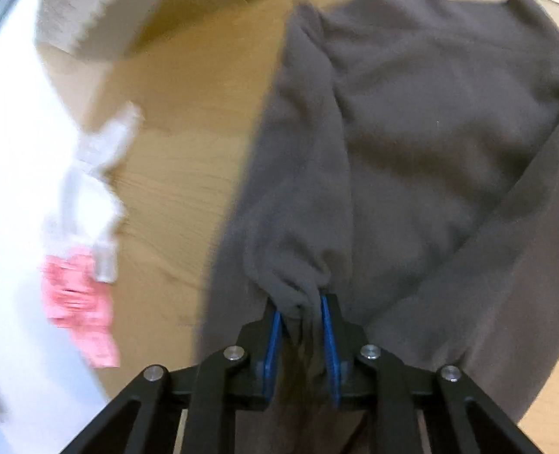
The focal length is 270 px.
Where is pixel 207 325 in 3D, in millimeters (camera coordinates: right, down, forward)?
(-60, 81, 207)

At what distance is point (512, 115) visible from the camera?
0.099m

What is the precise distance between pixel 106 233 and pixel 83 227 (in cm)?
5.3

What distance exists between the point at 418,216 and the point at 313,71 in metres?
0.124

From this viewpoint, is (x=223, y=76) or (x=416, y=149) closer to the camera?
(x=416, y=149)

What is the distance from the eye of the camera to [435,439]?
50 mm

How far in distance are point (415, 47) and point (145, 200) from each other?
306 millimetres

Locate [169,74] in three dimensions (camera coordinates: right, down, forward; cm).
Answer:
(-15.6, -21.0, 30.5)

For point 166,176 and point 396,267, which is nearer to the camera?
point 396,267

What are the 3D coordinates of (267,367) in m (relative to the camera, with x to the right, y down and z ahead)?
(-0.005, 0.045, 0.078)

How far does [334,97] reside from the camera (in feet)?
0.528

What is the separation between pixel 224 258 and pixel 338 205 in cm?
9.8

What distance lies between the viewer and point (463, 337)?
9.7cm

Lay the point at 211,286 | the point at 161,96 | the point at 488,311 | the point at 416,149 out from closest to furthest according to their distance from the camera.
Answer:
the point at 488,311 < the point at 416,149 < the point at 211,286 < the point at 161,96

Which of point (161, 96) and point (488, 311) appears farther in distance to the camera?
point (161, 96)

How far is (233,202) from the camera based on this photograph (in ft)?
0.661

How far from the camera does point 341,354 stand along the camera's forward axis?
0.275 feet

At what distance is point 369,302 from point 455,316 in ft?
0.156

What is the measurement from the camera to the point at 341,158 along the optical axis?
153mm

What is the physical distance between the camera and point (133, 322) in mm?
291

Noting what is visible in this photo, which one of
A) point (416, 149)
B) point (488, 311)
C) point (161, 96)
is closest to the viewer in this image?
point (488, 311)

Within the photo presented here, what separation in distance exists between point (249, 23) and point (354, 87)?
6.65 inches

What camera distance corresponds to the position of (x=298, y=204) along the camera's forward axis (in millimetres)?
156
